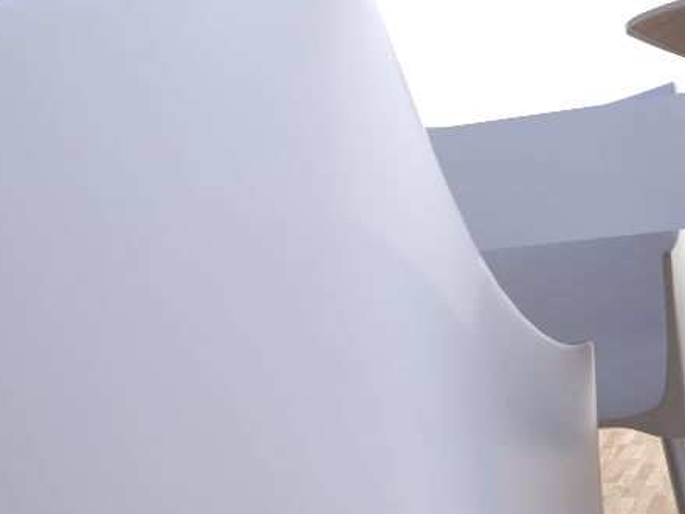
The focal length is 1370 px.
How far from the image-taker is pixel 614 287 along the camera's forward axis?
193 cm

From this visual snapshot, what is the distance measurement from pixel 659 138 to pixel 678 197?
0.10 ft

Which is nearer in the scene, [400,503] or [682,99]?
[400,503]

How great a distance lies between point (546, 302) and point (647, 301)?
14 centimetres

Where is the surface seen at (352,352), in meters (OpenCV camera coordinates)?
(0.00, 0.04, 0.52)

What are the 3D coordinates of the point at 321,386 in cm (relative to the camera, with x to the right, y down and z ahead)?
(-1, 5, 52)

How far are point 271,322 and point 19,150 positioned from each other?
0.37ft

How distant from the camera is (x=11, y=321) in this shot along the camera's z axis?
51cm

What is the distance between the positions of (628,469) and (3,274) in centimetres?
289

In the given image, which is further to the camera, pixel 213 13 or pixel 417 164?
pixel 417 164

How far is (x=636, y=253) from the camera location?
1920 millimetres

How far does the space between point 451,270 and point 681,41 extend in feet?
1.96

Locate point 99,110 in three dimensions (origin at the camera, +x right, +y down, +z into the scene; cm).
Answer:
(-9, -5, 49)

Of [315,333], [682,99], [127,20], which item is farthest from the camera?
[682,99]

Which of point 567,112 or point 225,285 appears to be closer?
point 225,285

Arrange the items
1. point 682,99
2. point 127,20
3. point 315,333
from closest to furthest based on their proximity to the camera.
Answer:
point 127,20, point 315,333, point 682,99

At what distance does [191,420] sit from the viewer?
52 cm

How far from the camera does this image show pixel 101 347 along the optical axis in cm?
51

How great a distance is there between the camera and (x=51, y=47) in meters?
0.49

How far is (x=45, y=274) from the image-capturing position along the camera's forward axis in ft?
1.66

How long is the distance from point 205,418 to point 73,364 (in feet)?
0.18

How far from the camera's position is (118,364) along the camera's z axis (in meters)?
0.51

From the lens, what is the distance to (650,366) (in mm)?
1836
